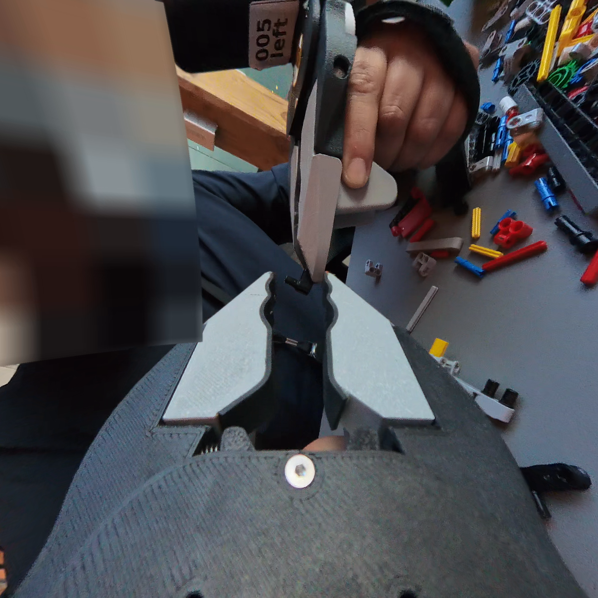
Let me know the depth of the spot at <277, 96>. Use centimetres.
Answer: 86.6 cm.
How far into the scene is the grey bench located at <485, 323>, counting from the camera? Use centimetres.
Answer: 14.7 cm.
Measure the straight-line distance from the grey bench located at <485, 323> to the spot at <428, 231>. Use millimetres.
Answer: 104 mm.
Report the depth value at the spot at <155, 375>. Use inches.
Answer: 2.9 in.
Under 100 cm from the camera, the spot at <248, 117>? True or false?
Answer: True.
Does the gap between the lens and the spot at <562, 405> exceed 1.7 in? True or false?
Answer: True.
